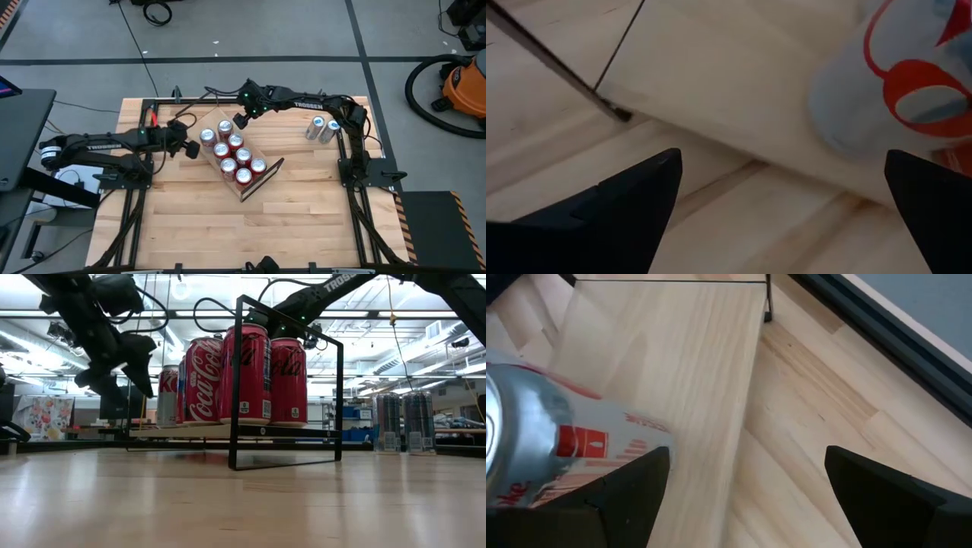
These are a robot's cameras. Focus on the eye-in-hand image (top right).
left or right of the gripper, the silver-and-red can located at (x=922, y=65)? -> Right
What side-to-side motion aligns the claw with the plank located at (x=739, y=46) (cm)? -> Left by 2.3cm
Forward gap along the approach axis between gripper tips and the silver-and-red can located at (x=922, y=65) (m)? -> 0.006m
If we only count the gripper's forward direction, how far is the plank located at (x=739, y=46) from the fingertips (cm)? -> 8.6cm
